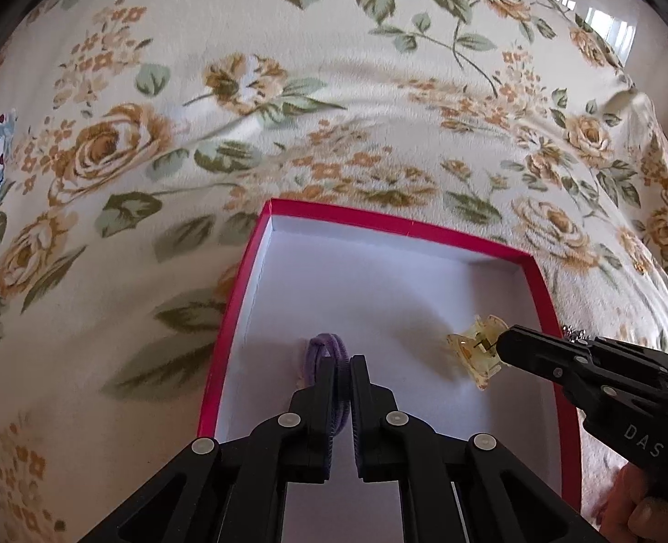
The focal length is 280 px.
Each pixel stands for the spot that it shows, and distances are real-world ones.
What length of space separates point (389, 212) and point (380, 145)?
111 mm

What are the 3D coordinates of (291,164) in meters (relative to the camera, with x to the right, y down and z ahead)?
(-0.045, -0.112, 0.281)

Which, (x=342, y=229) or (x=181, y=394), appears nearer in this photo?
(x=181, y=394)

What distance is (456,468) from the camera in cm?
5.7

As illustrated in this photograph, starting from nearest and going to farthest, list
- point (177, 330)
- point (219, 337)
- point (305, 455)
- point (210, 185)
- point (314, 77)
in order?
1. point (305, 455)
2. point (219, 337)
3. point (177, 330)
4. point (210, 185)
5. point (314, 77)

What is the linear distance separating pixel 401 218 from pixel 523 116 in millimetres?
449

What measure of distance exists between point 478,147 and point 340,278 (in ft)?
1.007

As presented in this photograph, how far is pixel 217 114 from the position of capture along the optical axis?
28.9 cm

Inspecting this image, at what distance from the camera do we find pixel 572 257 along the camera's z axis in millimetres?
244

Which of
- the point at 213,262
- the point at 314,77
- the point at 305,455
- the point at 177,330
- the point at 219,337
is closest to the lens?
the point at 305,455

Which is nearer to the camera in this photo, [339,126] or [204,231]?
[204,231]

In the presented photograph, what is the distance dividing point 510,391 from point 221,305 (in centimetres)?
20.3

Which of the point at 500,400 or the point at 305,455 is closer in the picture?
the point at 305,455

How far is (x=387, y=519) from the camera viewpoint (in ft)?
0.352

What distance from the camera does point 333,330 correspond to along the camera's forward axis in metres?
0.173

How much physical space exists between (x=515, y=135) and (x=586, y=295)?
32.4 centimetres

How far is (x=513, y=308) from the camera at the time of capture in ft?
0.645

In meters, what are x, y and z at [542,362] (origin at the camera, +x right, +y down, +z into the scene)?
(0.100, 0.042, 0.104)

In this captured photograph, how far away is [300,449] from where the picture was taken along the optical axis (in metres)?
0.065

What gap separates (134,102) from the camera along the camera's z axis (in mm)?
243

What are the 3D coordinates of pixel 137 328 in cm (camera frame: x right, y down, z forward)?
(-13.6, 3.6, 15.9)

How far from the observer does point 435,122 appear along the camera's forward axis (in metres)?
0.356

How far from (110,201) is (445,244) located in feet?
1.103
